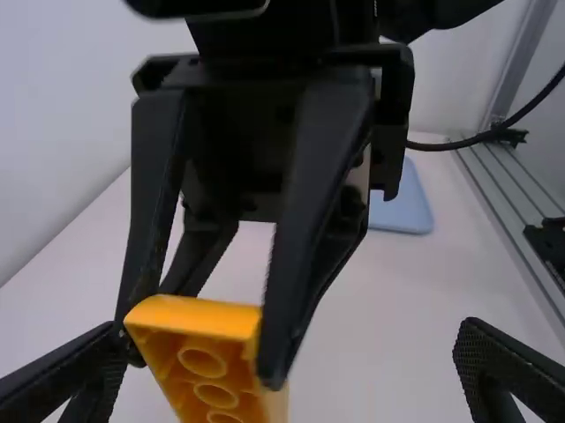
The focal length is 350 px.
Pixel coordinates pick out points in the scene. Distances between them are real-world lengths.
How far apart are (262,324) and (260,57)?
0.287ft

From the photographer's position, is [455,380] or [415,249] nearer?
[455,380]

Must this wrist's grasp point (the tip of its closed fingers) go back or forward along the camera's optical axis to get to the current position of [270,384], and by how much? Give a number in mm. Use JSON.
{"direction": "back", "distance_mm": 20}

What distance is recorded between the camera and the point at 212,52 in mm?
121

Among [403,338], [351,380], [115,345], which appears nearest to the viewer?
[115,345]

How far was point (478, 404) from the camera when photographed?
84 mm

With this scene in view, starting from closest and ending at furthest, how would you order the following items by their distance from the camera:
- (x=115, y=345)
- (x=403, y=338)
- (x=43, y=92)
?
1. (x=115, y=345)
2. (x=403, y=338)
3. (x=43, y=92)

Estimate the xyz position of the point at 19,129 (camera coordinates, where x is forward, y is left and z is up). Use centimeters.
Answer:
(44.0, 34.8, 11.1)

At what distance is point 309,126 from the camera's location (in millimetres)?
92

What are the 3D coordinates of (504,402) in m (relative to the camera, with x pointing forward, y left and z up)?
(0.080, -0.050, -0.044)

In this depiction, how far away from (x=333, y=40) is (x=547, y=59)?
895 mm

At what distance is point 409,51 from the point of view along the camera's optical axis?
0.361ft

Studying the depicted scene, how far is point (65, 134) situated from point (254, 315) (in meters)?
0.57

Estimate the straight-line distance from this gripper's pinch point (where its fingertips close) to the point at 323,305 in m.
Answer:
0.34

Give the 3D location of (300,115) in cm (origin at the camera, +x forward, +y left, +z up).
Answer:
(9.4, -0.3, 2.7)

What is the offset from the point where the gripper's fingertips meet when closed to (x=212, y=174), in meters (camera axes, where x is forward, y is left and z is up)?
(0.033, 0.029, 0.050)

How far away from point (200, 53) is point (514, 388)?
0.436ft

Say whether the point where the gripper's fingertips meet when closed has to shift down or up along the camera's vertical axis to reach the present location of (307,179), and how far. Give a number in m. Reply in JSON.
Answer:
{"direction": "up", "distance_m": 0.043}

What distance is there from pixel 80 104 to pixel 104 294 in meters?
0.32

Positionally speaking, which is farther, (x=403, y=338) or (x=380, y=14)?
(x=403, y=338)

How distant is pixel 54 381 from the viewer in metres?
0.07

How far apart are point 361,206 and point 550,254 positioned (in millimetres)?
474

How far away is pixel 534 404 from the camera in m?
0.07

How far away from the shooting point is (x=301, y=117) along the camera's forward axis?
0.308ft

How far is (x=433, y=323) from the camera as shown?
1.346 ft

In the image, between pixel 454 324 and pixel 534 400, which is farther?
pixel 454 324

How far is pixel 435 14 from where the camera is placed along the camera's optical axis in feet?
0.54
